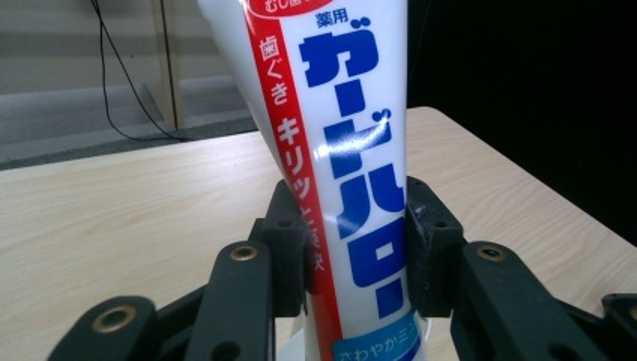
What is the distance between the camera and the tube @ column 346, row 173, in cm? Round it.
8 centimeters
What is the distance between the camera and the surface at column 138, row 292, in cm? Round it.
26 centimeters
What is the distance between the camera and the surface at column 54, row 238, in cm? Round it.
28 centimeters
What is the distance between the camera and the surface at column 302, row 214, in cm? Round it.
8 centimeters
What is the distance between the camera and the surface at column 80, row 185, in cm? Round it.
33 centimeters
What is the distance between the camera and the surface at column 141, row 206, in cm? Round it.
32 centimeters
